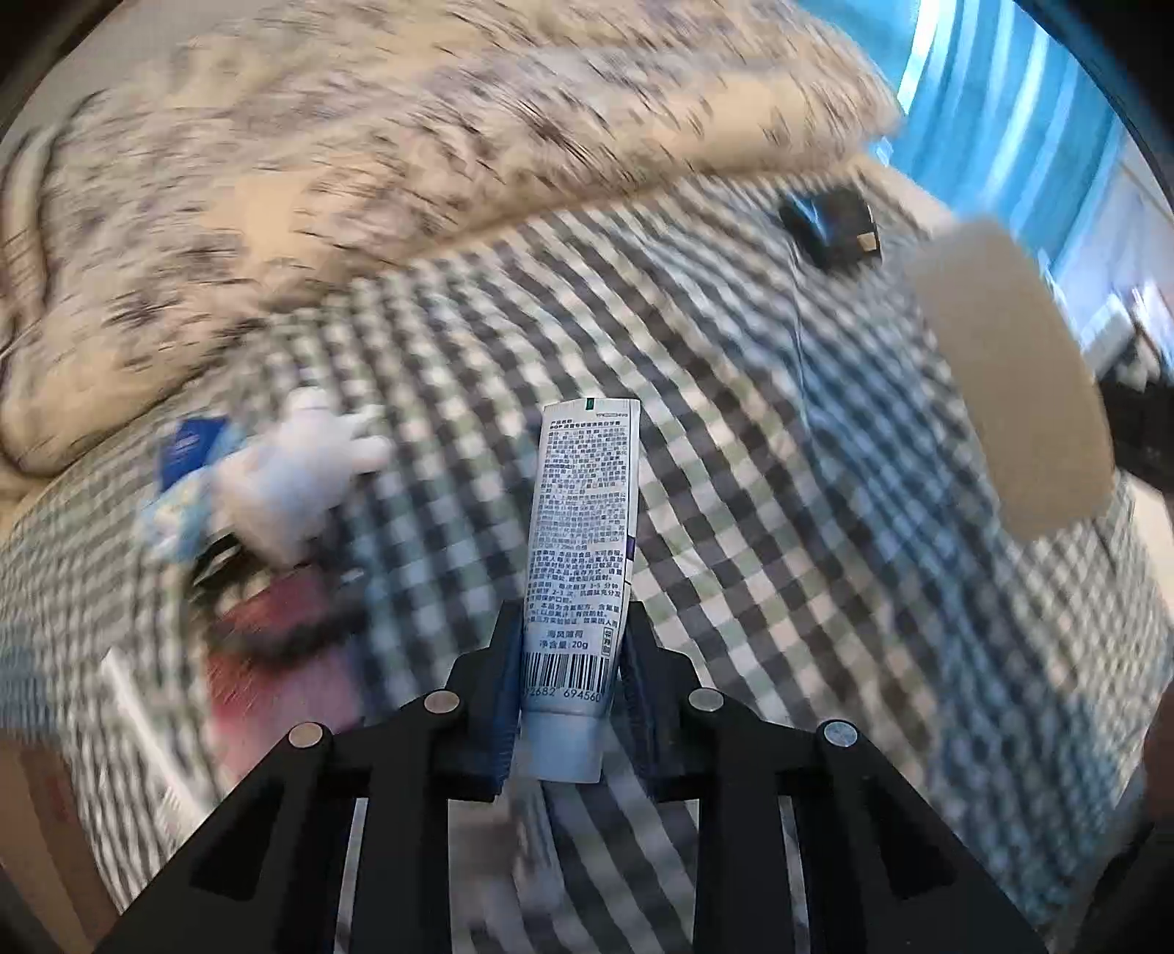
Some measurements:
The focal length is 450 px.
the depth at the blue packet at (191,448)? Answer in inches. Roughly 6.4in from the viewpoint.
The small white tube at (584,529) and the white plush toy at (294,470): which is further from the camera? That would be the white plush toy.
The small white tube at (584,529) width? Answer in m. 0.027m or so.
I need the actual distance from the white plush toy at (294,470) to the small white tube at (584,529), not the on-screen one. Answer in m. Best guess: 0.110m.
